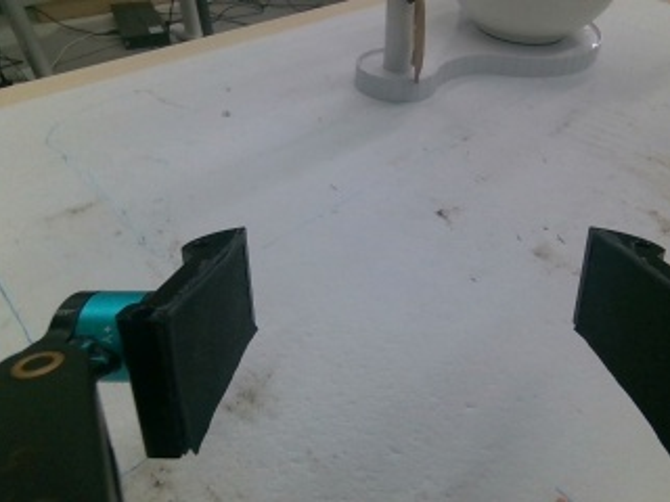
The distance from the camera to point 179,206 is 23.1 centimeters.
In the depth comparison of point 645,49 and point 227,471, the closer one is point 227,471.
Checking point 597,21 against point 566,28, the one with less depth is point 566,28.
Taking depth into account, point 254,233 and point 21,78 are 174.1 centimeters apart.
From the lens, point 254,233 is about 21.7 centimeters away.
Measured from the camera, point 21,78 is 155.4 centimeters away.
